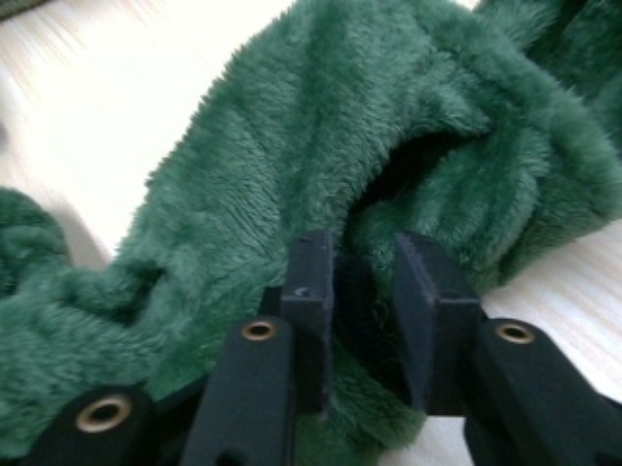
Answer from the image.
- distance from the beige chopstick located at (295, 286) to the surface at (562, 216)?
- No beige chopstick in this image
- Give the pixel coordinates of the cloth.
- (376, 158)
